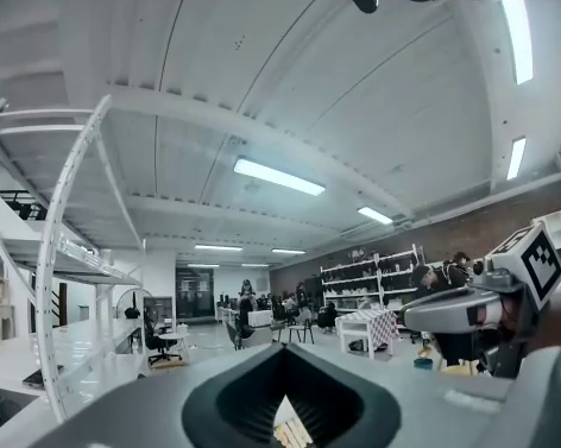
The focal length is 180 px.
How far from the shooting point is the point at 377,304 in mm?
3831

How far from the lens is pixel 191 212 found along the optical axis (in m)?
3.011

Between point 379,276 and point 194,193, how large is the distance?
436.6cm

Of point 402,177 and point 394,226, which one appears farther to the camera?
point 394,226

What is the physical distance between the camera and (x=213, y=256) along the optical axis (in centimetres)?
484.1

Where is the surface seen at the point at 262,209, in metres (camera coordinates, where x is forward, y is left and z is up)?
(3.595, 0.367, 0.289)

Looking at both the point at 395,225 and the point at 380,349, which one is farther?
the point at 395,225

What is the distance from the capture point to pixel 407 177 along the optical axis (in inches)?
106.46

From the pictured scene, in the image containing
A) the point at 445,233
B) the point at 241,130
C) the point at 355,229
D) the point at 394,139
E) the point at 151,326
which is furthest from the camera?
the point at 355,229

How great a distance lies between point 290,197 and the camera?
3.231 m

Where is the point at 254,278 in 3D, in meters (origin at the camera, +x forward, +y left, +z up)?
(5.212, 0.783, -1.650)

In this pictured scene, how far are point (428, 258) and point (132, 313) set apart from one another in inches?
227.95

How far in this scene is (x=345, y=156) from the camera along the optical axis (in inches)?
89.67

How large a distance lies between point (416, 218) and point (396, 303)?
2141 mm

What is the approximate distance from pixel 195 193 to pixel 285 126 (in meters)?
1.798

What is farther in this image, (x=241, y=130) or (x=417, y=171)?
(x=417, y=171)

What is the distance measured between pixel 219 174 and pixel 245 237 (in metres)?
2.600

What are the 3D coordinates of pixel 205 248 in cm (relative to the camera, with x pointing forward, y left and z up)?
(418.2, 186.0, -57.9)

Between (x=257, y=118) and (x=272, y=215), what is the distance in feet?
7.724

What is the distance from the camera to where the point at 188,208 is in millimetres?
2982

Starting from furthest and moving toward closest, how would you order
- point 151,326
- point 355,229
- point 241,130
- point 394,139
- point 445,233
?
point 355,229 > point 445,233 > point 151,326 > point 394,139 > point 241,130

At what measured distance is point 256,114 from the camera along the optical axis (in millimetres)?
1657

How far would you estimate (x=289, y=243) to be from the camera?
5.103 m
